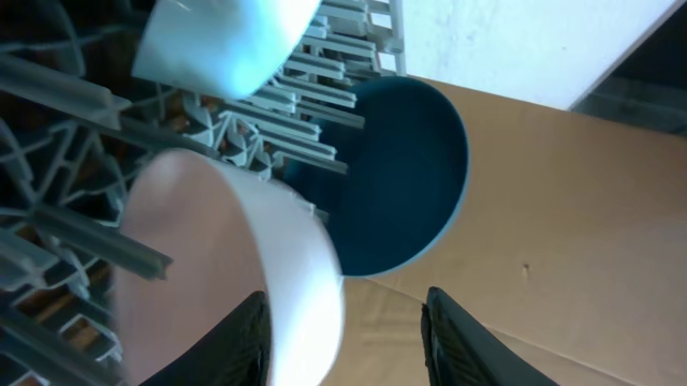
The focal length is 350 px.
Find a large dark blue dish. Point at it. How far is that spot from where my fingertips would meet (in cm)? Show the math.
Where the fingertips would meet: pixel (339, 319), depth ~ 9.5 cm
Large dark blue dish: pixel (390, 203), depth ~ 33.7 cm
Ahead = object depth - fingertip depth = 33.7 - 9.5 = 24.2 cm
Right of the fingertips ~ 4.8 cm
Down from the fingertips ~ -2.3 cm
Straight-line distance = sqrt(ahead**2 + right**2 + down**2) = sqrt(24.2**2 + 4.8**2 + (-2.3)**2) = 24.8 cm
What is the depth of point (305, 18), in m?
0.14
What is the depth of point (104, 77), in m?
0.18
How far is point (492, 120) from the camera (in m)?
0.64
